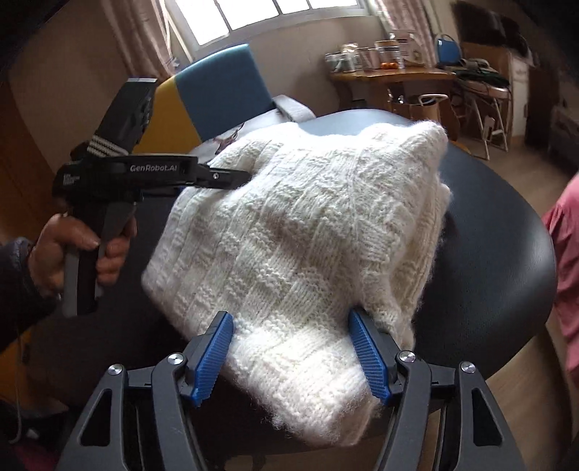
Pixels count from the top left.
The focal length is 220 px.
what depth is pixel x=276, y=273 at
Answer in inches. around 5.1in
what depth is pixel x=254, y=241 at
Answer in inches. around 5.5in
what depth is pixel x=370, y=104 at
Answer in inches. around 40.1in
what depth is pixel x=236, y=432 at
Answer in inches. around 4.8in
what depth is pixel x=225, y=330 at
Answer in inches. around 4.4in
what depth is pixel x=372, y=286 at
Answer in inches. around 4.2in
